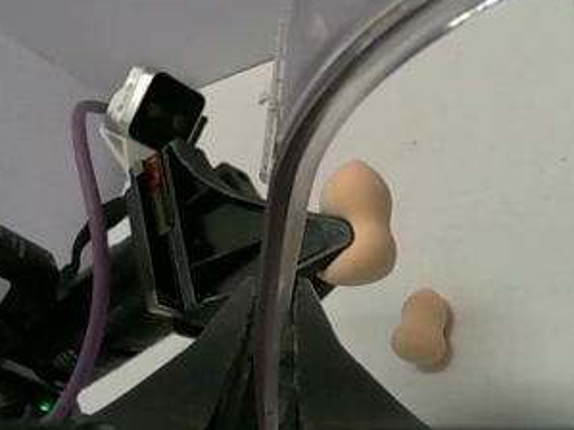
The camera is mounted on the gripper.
ok so point (x=20, y=95) and point (x=417, y=323), which one is further away from the camera in this shot
point (x=20, y=95)
What's the depth to point (x=459, y=381)? Use centimeters. Just the number.
52.4
What distance is point (x=413, y=70) from the camera at? Use centimeters. Just the number.
71.4
Is point (x=14, y=384) or point (x=454, y=321) the nearer one?
point (x=14, y=384)
From where this photo was taken, how far away is point (x=358, y=350)? Use centimeters. Just the number.
60.7
Between point (x=358, y=350) and point (x=20, y=95), what's the distance? Use centimeters. Just the number.
63.6
